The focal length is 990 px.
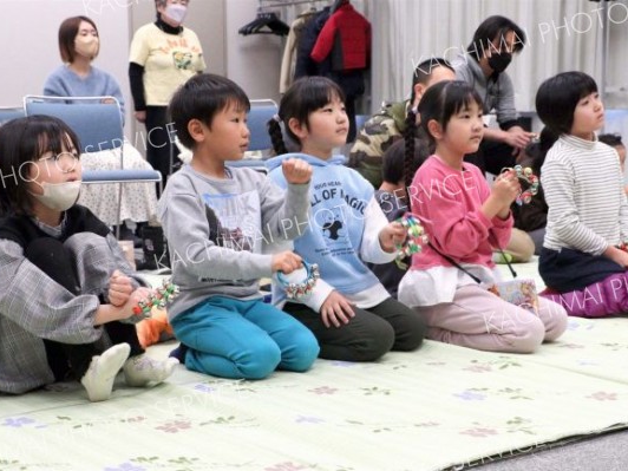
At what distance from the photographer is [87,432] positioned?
1565 millimetres

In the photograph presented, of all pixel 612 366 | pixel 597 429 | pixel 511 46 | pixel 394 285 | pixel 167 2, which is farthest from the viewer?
pixel 167 2

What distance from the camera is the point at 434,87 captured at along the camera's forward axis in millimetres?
2320

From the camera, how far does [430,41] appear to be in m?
5.87

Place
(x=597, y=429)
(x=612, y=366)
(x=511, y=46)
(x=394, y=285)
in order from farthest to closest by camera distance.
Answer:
(x=511, y=46) > (x=394, y=285) > (x=612, y=366) > (x=597, y=429)

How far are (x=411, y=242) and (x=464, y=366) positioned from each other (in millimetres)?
276

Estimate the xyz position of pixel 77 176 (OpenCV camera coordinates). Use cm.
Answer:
(-43, -11, 181)

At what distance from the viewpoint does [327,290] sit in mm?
2107

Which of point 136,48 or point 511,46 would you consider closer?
point 511,46

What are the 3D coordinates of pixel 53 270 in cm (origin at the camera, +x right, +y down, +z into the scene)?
(-46, 6, 174)

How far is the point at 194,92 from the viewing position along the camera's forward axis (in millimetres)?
2059

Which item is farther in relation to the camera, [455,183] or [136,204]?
[136,204]

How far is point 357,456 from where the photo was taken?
1.43 metres

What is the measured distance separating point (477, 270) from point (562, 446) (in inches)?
31.8

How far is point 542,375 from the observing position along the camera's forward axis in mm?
1928

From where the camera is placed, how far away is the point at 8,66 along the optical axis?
611 cm

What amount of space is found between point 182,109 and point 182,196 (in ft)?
0.69

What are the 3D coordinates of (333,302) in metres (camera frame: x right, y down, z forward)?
(0.04, 0.14, 2.10)

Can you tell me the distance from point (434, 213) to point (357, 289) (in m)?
0.24

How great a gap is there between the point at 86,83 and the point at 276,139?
2.28 metres

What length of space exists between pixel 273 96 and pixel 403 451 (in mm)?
5883

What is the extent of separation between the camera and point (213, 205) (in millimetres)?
2021

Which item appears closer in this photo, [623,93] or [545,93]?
[545,93]
